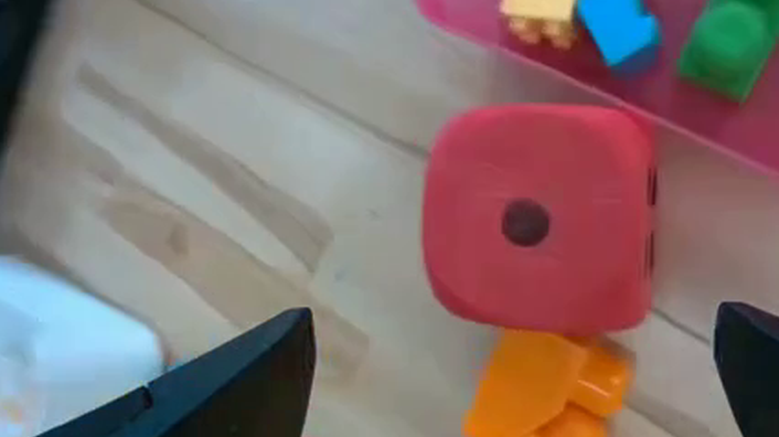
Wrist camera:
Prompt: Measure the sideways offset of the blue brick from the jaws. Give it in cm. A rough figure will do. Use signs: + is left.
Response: -5

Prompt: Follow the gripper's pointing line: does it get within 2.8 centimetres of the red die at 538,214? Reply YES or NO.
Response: YES

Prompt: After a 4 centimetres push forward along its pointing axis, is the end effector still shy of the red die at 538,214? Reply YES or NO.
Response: YES

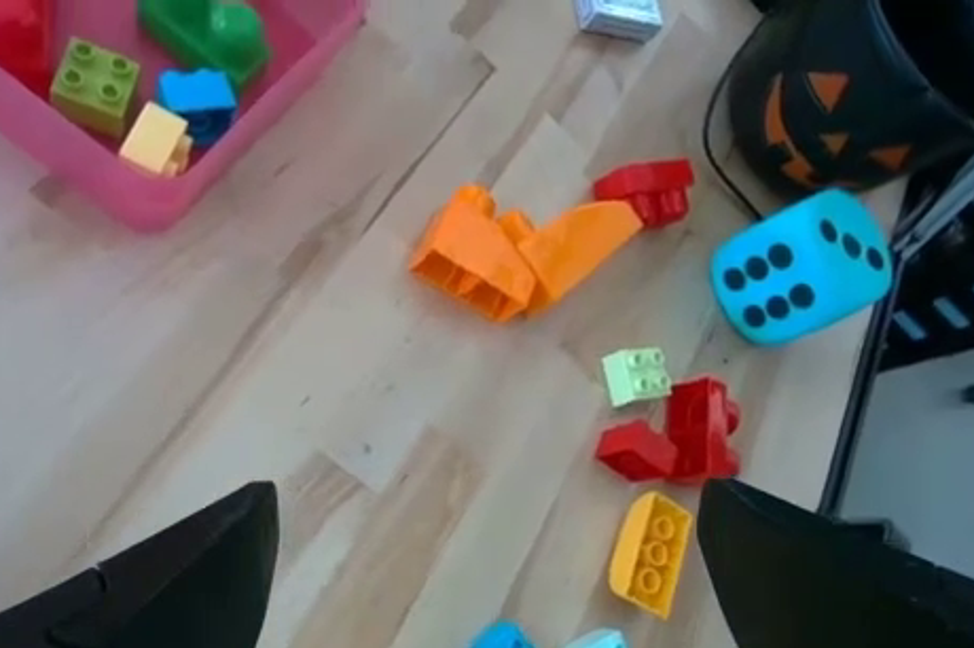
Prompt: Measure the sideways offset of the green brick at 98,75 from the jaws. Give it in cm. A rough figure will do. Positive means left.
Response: 17

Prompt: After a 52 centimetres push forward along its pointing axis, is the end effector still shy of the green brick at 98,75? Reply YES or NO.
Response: NO

